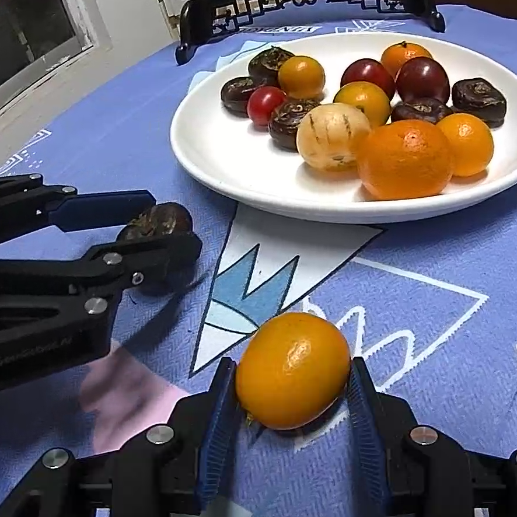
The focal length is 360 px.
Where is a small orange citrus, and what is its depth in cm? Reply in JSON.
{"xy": [293, 370], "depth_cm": 10.3}
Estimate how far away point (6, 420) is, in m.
0.14
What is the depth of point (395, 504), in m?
0.06
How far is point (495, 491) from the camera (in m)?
0.06
